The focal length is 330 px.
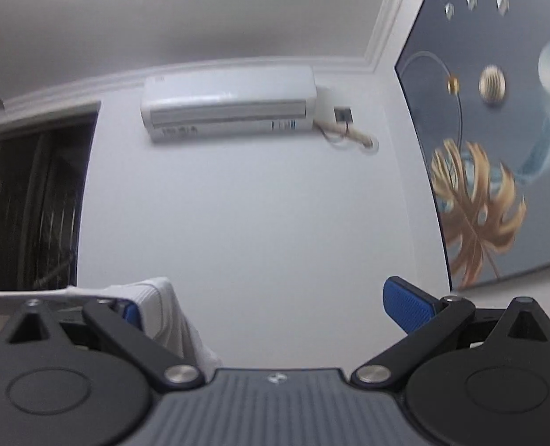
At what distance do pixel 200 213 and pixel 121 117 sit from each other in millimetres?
723

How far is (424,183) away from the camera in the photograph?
1.234 metres

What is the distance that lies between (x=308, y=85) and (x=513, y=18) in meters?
0.971

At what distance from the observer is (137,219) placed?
54.76 inches

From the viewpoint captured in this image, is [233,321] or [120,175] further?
[120,175]

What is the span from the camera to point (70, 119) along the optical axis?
1.604 meters

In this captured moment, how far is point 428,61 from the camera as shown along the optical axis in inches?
42.14

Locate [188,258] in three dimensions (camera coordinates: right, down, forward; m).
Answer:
(-0.364, 0.150, 1.353)

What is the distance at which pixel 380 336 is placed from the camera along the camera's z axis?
1.264m

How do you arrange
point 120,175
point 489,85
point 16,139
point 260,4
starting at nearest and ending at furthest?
point 489,85
point 260,4
point 120,175
point 16,139

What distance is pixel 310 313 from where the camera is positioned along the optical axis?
1.296 m

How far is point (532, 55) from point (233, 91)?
1.181 m

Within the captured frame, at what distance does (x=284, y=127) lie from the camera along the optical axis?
60.29 inches

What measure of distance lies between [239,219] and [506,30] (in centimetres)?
122.2

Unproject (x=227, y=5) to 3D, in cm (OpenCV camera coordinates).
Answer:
(-21.9, -98.5, 124.5)

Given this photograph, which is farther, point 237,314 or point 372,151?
point 372,151

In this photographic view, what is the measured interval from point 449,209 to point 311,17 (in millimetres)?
1102

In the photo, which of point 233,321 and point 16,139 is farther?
point 16,139

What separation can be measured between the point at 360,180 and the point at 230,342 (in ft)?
3.019

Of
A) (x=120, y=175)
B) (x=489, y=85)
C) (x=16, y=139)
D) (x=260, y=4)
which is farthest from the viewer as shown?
(x=16, y=139)

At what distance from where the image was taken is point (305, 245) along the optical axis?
4.533 feet

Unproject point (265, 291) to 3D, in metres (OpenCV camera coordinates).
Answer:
(-0.041, 0.280, 1.322)

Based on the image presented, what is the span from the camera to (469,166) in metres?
0.887
